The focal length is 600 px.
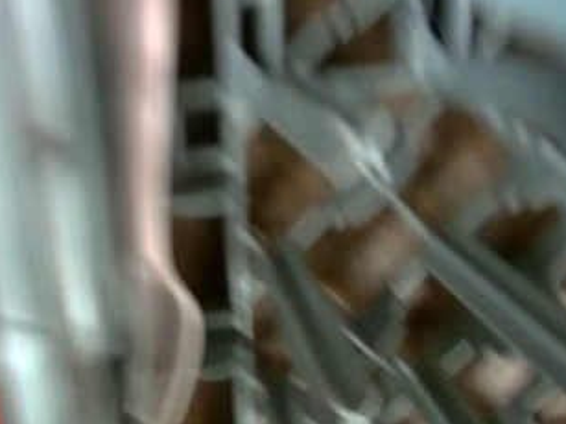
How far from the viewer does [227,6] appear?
164mm

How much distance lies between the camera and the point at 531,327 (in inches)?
5.74

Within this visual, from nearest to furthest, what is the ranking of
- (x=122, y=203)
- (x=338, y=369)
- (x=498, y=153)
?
(x=338, y=369), (x=122, y=203), (x=498, y=153)

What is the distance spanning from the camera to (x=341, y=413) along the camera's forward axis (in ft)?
0.38

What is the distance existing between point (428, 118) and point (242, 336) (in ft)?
0.30

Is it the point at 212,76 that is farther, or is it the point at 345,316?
the point at 345,316

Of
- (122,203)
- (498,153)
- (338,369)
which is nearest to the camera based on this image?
(338,369)

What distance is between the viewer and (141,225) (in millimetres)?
174

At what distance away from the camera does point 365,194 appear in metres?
0.19

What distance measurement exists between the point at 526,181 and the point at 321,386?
10.3 cm

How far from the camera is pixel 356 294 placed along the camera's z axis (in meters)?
0.21

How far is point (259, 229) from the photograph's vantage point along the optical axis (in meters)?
0.19

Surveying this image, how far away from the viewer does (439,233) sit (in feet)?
0.63

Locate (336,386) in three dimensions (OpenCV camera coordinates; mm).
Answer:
(11, 35, 121)

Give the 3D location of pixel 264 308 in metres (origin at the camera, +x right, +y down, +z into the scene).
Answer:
(-0.007, 0.033, 0.203)

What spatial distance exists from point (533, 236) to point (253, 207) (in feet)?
0.33

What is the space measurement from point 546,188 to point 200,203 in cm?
10.1

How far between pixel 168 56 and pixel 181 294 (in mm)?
74

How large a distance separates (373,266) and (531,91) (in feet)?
0.28

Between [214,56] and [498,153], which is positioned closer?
[214,56]

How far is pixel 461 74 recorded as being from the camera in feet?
0.56

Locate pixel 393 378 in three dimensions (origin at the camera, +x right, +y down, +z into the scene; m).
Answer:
(0.039, 0.060, 0.220)
